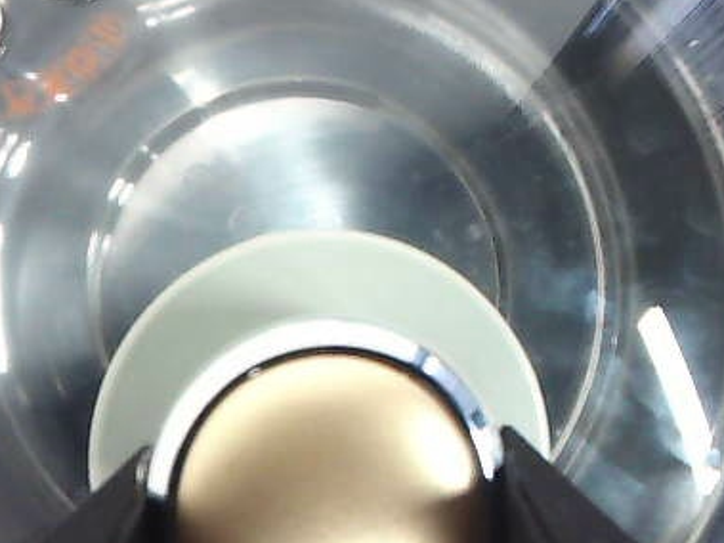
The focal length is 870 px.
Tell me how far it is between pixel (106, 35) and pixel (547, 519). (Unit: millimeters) They're about 168mm apart.
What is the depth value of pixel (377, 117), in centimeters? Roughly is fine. It's about 28cm away.
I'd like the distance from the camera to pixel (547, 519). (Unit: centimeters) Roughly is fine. 10cm, roughly.
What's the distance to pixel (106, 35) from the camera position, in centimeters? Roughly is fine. I'd say 21cm.
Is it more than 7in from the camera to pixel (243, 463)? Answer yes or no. no
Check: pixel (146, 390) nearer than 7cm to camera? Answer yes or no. no
